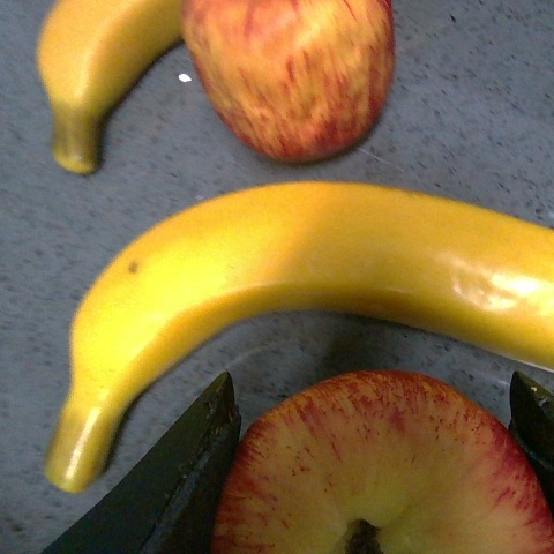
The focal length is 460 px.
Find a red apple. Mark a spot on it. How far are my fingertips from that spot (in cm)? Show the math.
Where the fingertips would meet: pixel (362, 381), depth ≈ 10.2 cm
Red apple: pixel (387, 486), depth ≈ 7.4 cm
Forward = object depth − fingertip depth = 7.4 − 10.2 = -2.8 cm
Right of the fingertips ≈ 0.2 cm
Down from the fingertips ≈ 1.1 cm
Distance = √(forward² + right² + down²) = √((-2.8)² + 0.2² + 1.1²) = 3.0 cm
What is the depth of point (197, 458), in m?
0.07
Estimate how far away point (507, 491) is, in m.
0.07
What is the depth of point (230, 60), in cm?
13.1
